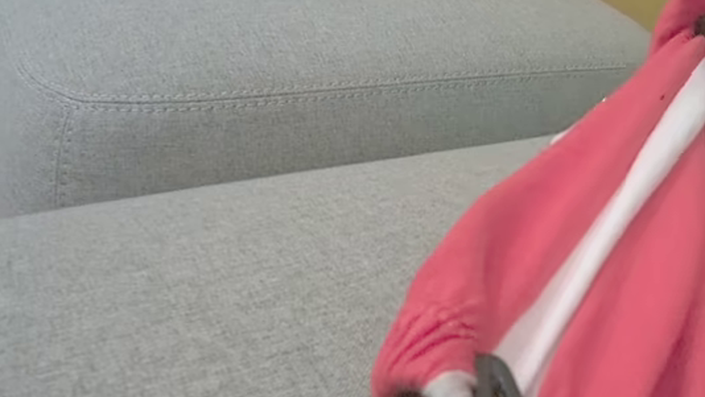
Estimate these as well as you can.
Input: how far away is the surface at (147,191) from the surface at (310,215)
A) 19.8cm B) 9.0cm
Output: A)
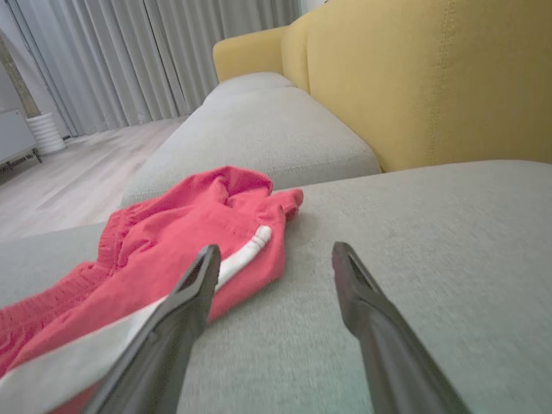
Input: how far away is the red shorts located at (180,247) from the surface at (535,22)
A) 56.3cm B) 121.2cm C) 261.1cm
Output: A)
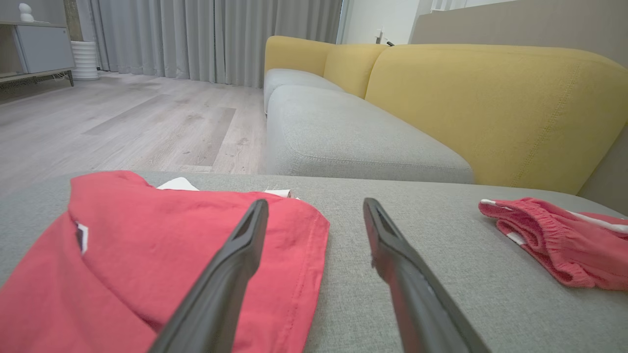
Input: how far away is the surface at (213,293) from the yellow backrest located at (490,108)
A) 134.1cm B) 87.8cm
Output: B)
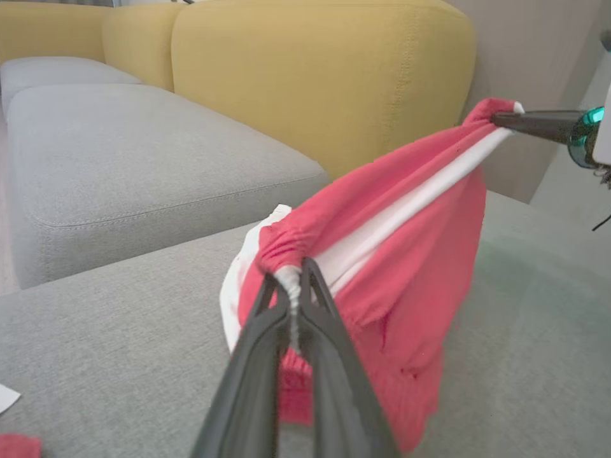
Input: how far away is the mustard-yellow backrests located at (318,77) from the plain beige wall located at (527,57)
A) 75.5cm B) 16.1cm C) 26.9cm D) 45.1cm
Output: D)
